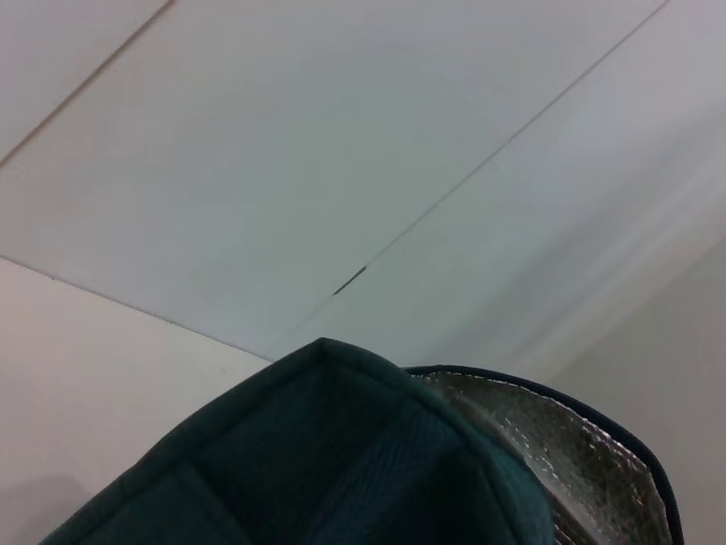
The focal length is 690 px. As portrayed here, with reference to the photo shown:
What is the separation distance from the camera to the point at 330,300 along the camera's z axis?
28.25 inches

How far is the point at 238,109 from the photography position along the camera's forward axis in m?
0.451

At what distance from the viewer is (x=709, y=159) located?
1088mm

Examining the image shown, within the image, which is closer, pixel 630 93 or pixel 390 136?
pixel 390 136

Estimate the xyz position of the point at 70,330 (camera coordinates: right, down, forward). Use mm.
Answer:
(-179, 35, 439)

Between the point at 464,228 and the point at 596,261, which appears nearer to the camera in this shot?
the point at 464,228

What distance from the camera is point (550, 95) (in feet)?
2.187

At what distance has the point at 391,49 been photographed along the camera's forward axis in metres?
0.491

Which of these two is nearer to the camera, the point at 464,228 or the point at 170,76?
the point at 170,76

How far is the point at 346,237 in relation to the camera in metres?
0.645

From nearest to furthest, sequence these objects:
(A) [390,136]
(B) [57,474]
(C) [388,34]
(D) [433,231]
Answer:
(B) [57,474], (C) [388,34], (A) [390,136], (D) [433,231]

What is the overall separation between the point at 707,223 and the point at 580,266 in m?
0.439

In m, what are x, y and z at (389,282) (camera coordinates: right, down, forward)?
(0.038, 0.007, 0.768)

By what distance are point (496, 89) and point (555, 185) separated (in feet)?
0.850

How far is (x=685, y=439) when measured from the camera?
5.180 feet

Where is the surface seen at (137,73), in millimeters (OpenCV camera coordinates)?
(-121, -113, 388)

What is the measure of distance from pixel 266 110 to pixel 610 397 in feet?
4.559

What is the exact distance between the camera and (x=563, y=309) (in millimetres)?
1256

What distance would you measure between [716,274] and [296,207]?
1353 millimetres

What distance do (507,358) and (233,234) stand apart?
2.812 ft

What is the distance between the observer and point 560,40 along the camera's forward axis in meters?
0.607

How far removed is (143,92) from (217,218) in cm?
13.5

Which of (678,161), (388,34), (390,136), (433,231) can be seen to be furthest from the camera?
(678,161)
